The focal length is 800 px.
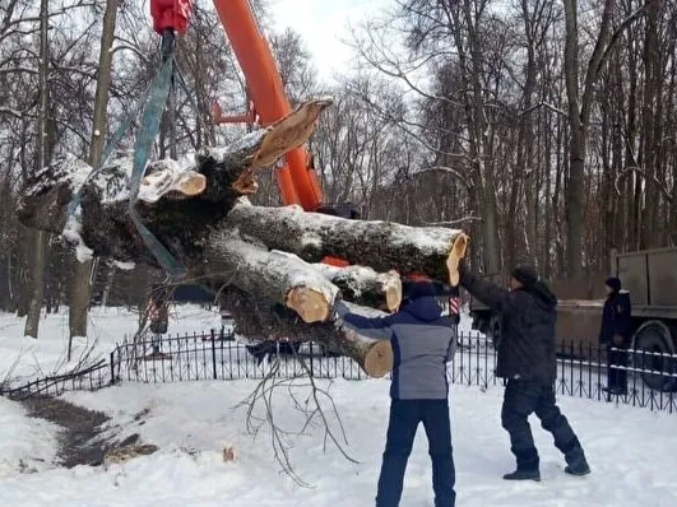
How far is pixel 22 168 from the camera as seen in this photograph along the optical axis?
84.8 feet

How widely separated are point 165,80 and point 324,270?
5.90 feet

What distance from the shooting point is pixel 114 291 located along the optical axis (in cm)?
3674

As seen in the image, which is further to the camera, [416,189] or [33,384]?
[416,189]

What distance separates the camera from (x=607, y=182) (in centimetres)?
2619

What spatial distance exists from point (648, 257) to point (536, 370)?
6.29 meters

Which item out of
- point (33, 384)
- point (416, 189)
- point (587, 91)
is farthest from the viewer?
point (416, 189)

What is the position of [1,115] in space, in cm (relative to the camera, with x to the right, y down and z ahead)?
(-841, -346, 2009)

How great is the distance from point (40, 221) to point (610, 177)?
71.6 feet

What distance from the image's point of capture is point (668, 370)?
32.5 feet

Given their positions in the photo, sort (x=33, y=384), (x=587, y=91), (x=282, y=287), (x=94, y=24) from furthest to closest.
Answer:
(x=94, y=24) → (x=587, y=91) → (x=33, y=384) → (x=282, y=287)

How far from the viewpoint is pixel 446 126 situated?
24.2 meters

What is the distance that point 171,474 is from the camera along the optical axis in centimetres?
639

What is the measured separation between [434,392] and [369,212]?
36.6m

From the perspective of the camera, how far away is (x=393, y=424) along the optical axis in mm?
5233

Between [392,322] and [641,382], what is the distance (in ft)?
20.1

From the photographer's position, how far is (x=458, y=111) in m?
23.8

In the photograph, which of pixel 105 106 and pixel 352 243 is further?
pixel 105 106

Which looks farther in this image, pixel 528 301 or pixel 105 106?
pixel 105 106

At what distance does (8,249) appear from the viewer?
3873 cm

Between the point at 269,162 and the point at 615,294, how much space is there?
642 cm

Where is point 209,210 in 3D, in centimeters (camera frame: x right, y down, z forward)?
(-99, -33, 619)

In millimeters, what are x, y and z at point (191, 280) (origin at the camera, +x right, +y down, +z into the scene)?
(-1180, 221, 6463)
